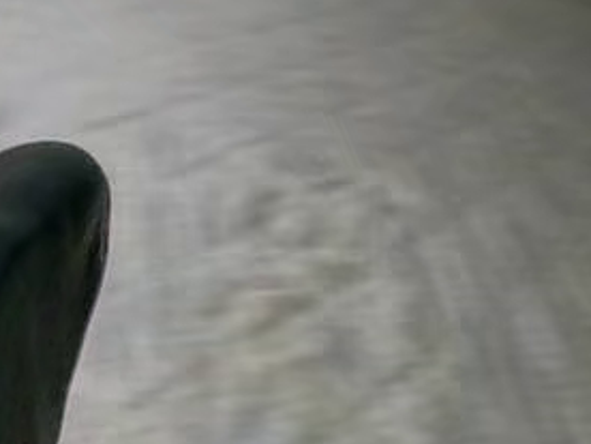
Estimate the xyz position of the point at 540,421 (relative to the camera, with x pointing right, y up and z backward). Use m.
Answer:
(0.177, -0.143, -0.635)

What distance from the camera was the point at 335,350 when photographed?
64.4 cm

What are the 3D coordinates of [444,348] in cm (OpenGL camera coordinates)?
(11.4, -9.6, -67.4)

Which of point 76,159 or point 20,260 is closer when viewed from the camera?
point 20,260

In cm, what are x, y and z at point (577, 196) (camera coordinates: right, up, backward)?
(29.9, 2.7, -91.7)

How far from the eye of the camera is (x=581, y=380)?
0.68 m

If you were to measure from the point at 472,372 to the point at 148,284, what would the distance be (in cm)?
24.9

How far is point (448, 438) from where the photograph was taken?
602mm

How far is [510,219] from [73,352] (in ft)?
2.58

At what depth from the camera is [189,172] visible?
780 mm

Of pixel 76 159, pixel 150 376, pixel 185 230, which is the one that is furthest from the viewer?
pixel 185 230

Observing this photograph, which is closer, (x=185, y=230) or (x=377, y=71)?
(x=185, y=230)

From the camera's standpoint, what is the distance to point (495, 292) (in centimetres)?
74.5

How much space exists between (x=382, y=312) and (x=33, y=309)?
2.039 ft

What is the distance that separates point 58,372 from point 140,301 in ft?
1.82

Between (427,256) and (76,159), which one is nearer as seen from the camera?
(76,159)

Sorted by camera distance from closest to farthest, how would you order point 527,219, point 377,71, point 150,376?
point 150,376
point 527,219
point 377,71

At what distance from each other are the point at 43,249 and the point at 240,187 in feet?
2.30

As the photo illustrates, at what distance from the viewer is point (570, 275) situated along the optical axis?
2.609 ft

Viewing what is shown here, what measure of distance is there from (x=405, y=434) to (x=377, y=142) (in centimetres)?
38.3

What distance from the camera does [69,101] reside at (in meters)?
0.82

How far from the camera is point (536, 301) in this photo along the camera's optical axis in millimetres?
752

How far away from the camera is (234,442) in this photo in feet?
1.83
